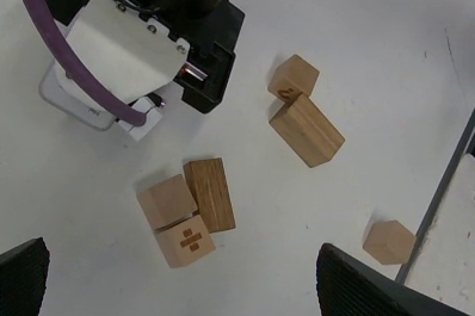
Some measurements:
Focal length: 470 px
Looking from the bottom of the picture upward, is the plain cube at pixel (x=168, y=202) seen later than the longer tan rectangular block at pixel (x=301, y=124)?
no
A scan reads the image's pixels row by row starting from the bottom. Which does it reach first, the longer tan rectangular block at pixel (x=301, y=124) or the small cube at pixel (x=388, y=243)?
the small cube
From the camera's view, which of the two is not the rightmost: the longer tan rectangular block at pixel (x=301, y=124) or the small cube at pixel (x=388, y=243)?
the longer tan rectangular block
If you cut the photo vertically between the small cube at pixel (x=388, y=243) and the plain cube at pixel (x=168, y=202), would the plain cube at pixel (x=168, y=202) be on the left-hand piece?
yes
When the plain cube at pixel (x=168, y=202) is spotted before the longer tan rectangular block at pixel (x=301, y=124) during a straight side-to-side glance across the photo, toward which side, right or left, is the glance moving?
right
